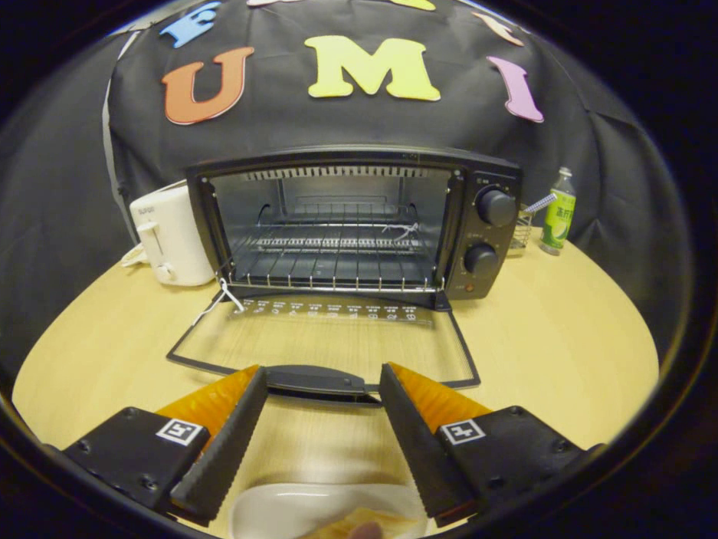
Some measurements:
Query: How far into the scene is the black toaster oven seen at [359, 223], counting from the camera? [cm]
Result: ~39.8 cm
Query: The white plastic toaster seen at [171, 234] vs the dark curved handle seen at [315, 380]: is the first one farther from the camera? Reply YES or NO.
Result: YES
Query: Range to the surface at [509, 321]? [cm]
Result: ~25.4 cm
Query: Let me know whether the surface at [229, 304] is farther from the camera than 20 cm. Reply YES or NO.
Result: YES
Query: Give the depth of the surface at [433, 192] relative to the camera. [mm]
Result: ~261 mm
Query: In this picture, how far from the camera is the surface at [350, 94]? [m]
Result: ~0.471 m
